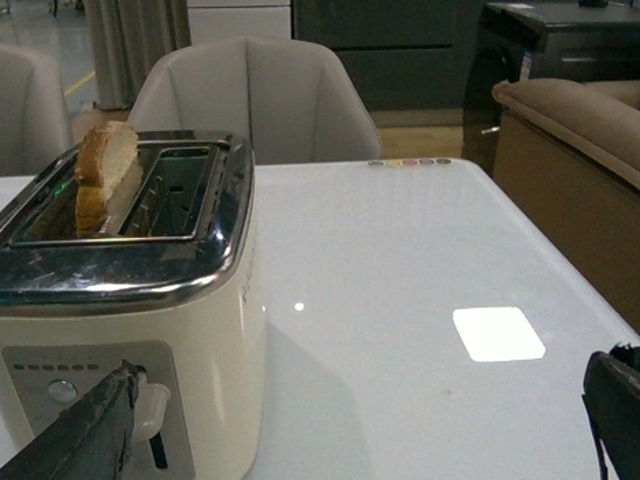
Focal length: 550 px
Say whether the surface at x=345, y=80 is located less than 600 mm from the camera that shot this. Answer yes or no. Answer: no
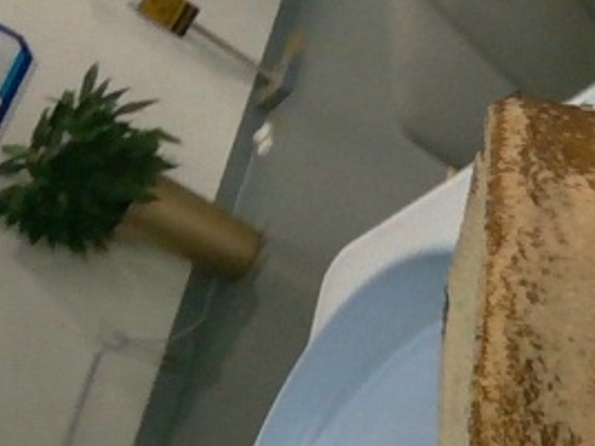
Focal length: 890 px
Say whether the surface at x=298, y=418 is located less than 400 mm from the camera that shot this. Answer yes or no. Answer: yes
